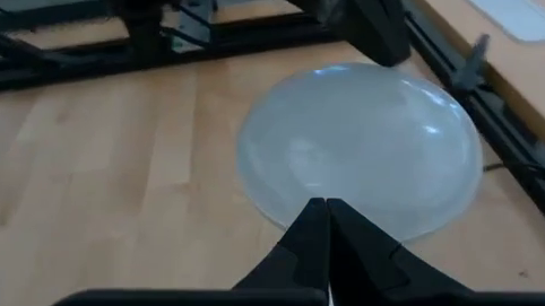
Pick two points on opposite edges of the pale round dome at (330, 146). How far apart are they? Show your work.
Physical size ≈ 10.0 cm
Edge pixels: (239, 136), (482, 163)
Apparent size = sqrt((482 - 239)^2 + (163 - 136)^2) = 244 px
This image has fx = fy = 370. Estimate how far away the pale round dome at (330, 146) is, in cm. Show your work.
Depth = focal length * physical size / apparent size = 370 * 10.0 / 244 = 15.2 cm
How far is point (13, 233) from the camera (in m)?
0.333
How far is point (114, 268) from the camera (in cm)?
29.9
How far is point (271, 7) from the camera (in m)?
0.625
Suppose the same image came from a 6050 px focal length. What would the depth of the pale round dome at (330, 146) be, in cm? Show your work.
Depth = focal length * physical size / apparent size = 6050 * 10.0 / 244 = 248.0 cm
